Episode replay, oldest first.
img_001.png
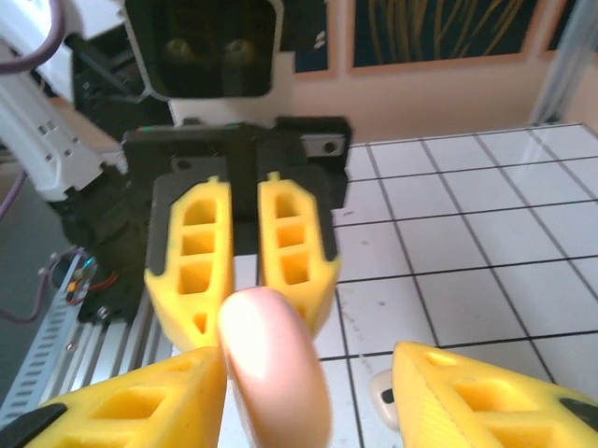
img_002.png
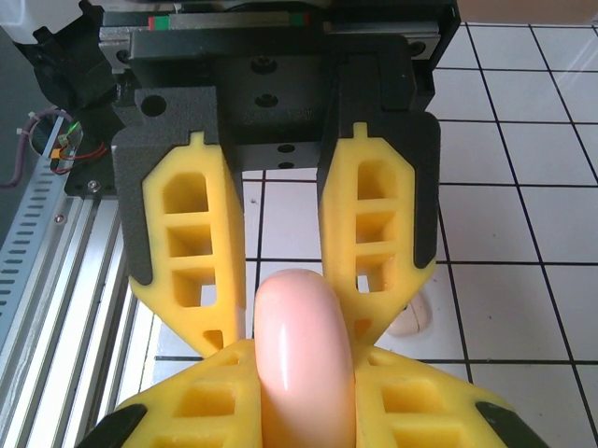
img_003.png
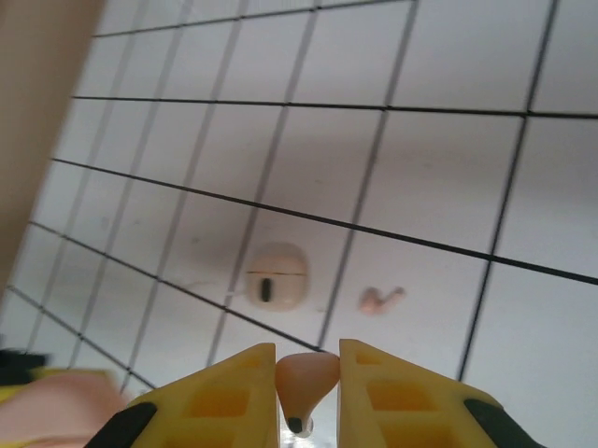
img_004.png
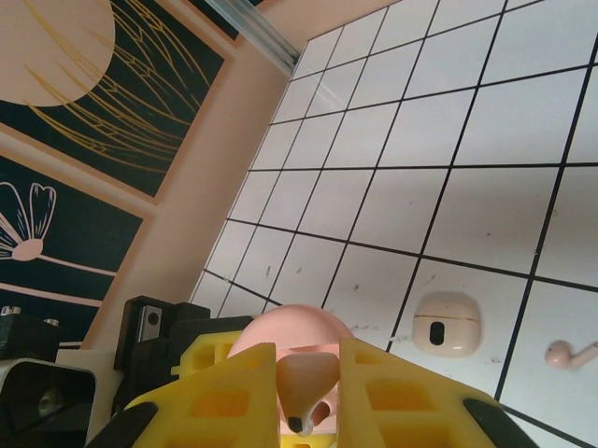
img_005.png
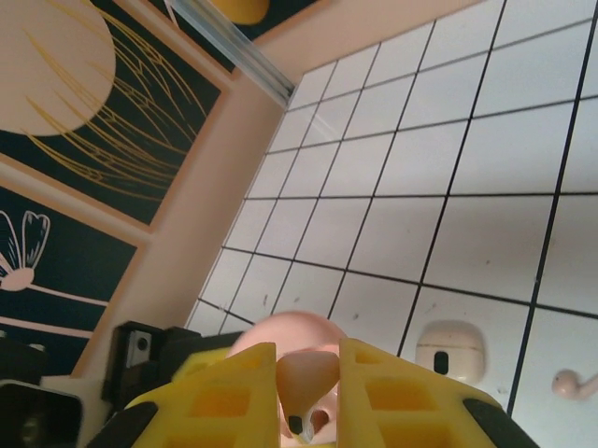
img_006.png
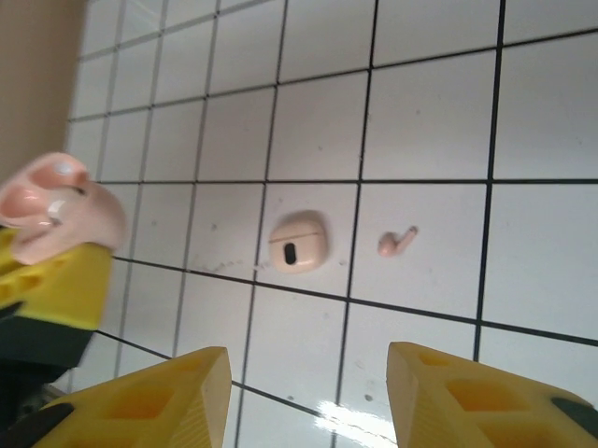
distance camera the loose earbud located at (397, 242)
The depth at the loose earbud located at (397, 242) is 29.2 centimetres.
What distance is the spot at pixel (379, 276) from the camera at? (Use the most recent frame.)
The spot at pixel (379, 276) appears at a camera distance of 29.6 centimetres.
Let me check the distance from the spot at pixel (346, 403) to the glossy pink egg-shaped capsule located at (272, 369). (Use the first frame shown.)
A string stretched from the spot at pixel (346, 403) to the glossy pink egg-shaped capsule located at (272, 369) would measure 32.5 centimetres.
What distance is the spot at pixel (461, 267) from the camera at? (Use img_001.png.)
The depth of the spot at pixel (461, 267) is 47.3 centimetres.
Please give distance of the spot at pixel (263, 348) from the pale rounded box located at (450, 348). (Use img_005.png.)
Measured point to point, the spot at pixel (263, 348) and the pale rounded box located at (450, 348) are 25.4 centimetres apart.
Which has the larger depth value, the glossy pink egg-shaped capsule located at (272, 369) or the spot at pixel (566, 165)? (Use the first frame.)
In terms of distance to the camera, between the glossy pink egg-shaped capsule located at (272, 369) and the spot at pixel (566, 165) the larger belongs to the spot at pixel (566, 165).
